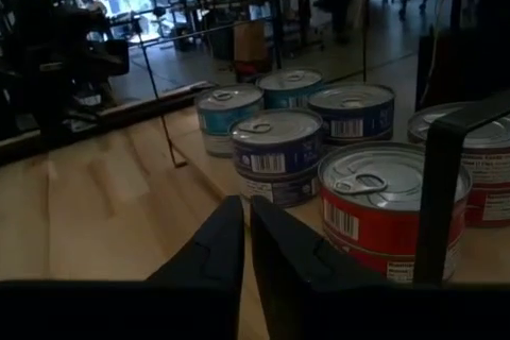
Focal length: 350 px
<question>When the can at (504, 157) is moved to the blue-labelled tin at (277, 136), does it go right or left in the photo?</question>
<answer>left</answer>
<question>Quick check: is the blue-labelled tin at (277, 136) less than 6 cm wide? Write 1 for yes and 0 for no.</question>
<answer>0</answer>
